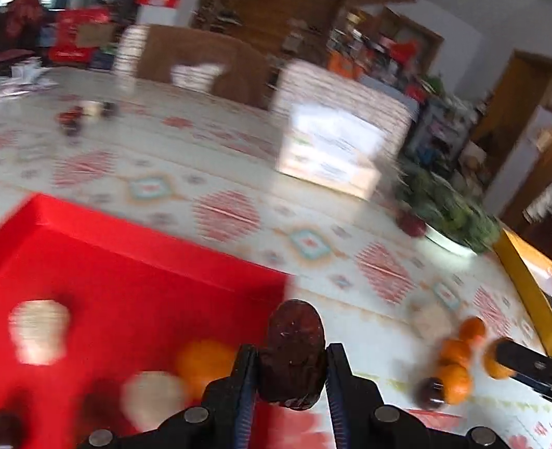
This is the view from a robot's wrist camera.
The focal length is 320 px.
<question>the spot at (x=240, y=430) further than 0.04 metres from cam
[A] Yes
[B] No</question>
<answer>A</answer>
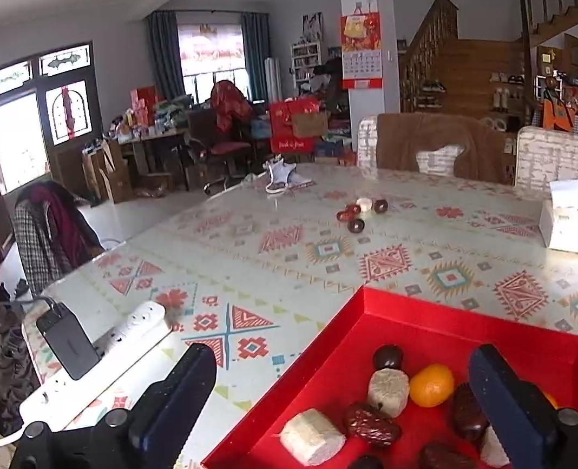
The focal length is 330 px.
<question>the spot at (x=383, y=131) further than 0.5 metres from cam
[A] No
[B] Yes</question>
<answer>B</answer>
